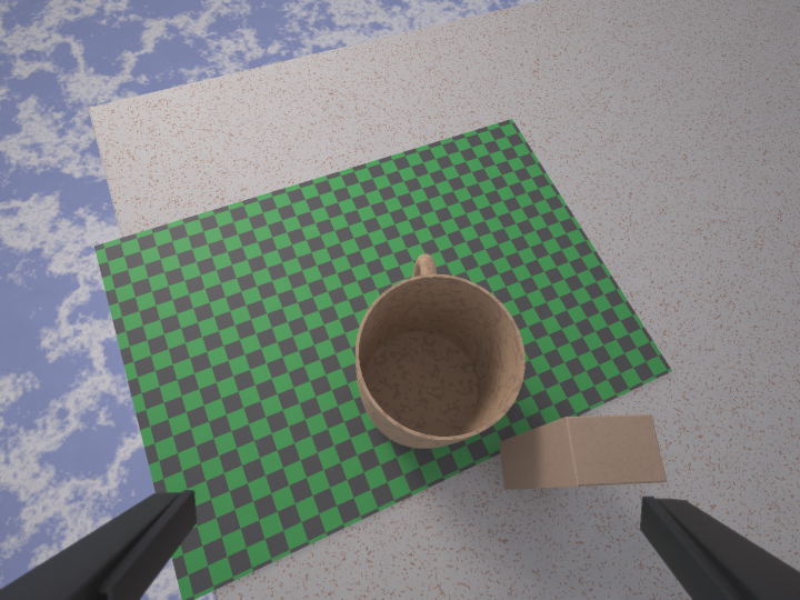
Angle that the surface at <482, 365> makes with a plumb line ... 4 degrees
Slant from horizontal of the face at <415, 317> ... 86 degrees
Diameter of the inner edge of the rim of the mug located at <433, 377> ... 9.0 centimeters
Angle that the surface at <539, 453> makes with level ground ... 90 degrees
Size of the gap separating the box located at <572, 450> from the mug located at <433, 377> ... 2.1 centimeters
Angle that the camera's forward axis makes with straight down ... 22 degrees
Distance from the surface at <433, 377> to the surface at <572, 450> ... 13.6 centimeters
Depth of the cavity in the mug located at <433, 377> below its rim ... 8.9 centimeters
